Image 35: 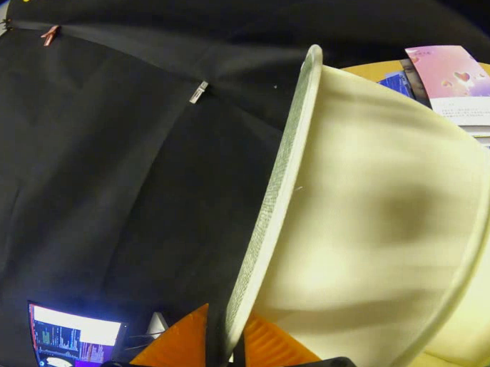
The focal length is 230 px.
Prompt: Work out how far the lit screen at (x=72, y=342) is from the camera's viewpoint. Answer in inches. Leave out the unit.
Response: 18.1

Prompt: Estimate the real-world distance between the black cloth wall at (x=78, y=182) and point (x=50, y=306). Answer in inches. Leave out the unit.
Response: 20.5

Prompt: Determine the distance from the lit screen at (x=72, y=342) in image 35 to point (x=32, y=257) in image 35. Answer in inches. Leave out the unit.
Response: 15.2

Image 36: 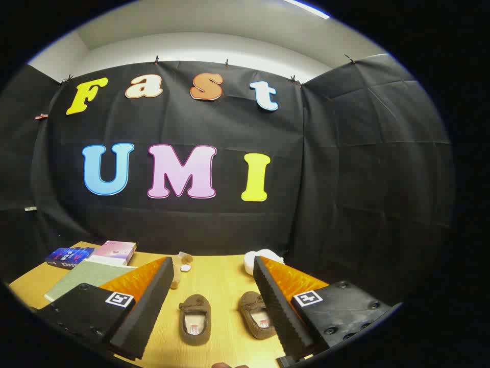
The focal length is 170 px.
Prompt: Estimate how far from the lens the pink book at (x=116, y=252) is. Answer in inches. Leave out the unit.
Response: 18.9

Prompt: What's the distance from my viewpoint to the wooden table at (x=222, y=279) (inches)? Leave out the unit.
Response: 22.0

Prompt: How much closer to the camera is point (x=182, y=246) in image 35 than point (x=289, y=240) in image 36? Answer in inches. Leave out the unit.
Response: 12.3

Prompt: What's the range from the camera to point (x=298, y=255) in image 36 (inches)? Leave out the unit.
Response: 41.0

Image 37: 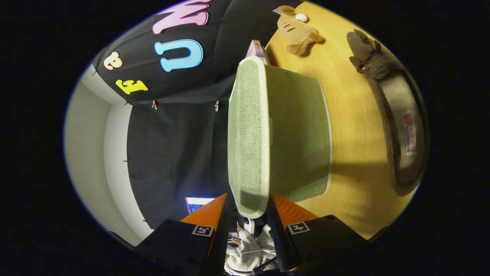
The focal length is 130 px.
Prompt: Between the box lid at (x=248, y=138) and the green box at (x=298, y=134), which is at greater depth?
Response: green box

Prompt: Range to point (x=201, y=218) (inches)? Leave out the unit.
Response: 3.0

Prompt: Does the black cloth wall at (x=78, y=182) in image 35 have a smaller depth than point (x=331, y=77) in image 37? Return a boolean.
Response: False

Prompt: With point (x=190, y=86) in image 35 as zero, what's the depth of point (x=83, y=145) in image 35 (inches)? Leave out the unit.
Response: -7.3

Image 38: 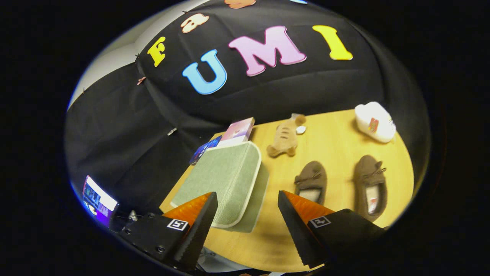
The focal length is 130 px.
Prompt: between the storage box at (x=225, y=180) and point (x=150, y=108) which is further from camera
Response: point (x=150, y=108)

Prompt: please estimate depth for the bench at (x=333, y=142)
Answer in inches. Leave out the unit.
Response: 16.4

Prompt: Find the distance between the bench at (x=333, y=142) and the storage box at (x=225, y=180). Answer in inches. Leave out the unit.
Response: 16.7

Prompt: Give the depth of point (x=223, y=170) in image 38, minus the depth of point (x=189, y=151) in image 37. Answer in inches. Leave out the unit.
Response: -29.7

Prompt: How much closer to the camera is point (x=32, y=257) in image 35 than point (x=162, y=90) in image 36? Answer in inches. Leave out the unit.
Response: 9.8

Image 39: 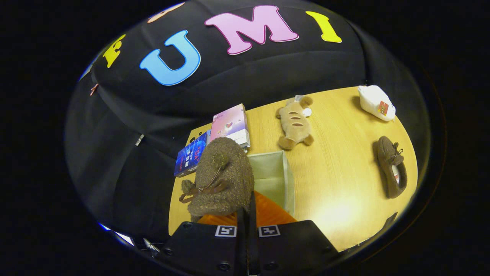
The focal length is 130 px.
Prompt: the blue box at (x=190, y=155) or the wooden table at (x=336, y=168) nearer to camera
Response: wooden table

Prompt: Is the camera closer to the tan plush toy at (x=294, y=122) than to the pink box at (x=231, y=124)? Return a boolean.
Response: True

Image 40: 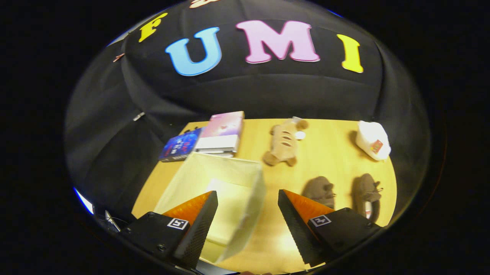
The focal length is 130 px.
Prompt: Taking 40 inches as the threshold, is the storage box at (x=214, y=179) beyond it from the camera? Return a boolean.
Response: False

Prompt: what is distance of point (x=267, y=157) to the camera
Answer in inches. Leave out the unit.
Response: 16.3

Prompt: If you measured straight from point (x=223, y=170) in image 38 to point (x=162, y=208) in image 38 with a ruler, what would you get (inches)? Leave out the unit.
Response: 23.9

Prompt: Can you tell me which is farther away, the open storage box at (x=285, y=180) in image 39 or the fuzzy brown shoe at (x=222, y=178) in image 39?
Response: open storage box

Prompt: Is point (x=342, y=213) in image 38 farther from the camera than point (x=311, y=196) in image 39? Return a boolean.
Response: False

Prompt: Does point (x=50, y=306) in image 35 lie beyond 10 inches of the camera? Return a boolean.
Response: True

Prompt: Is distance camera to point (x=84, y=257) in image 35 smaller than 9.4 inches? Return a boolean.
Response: False

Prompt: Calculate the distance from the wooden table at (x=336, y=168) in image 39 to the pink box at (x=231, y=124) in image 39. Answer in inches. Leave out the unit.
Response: 16.3

